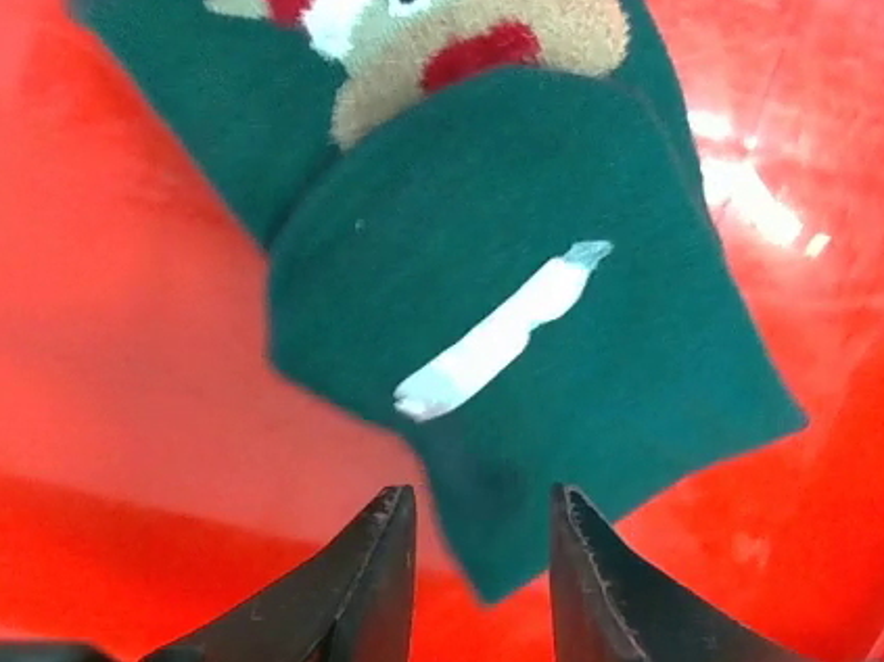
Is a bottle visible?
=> No
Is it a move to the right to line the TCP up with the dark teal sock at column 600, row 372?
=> Yes
